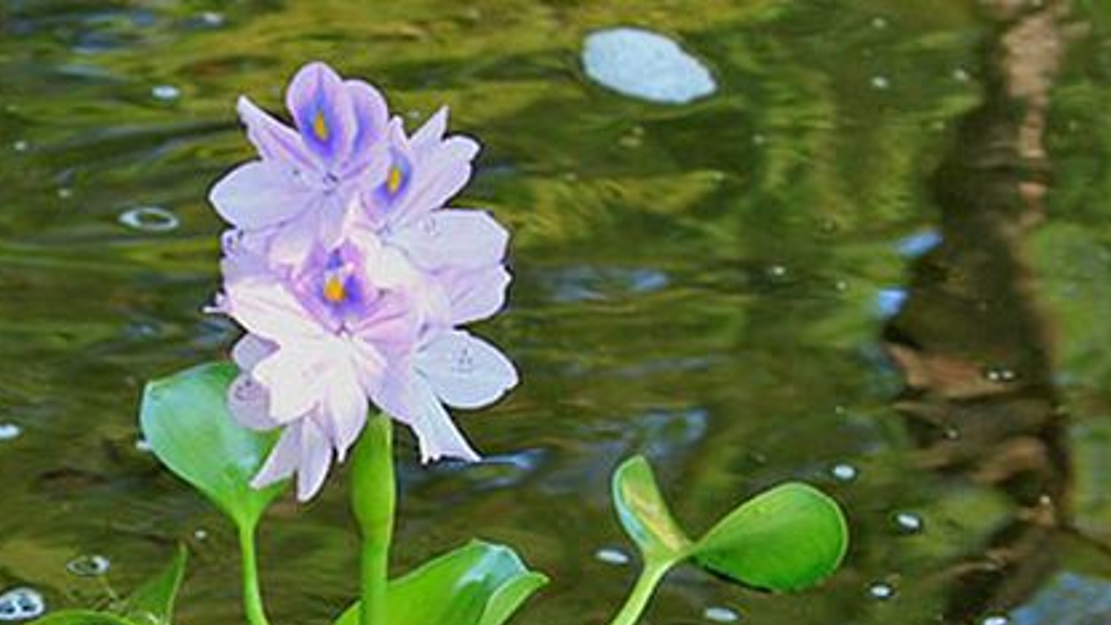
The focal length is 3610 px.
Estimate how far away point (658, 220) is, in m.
1.45
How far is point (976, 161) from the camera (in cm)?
150.5
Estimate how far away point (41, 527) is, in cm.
120.5
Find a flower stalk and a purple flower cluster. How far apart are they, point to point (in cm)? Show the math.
Flower stalk: at (372, 612), depth ≈ 96.1 cm
Purple flower cluster: at (356, 279), depth ≈ 87.4 cm
Gap in the image plane ≈ 8.2 cm
Depth gap = 96.1 - 87.4 = 8.7 cm
Distance = sqrt(gap in the image plane^2 + depth gap^2) = sqrt(8.2^2 + 8.7^2) = 12.0 cm
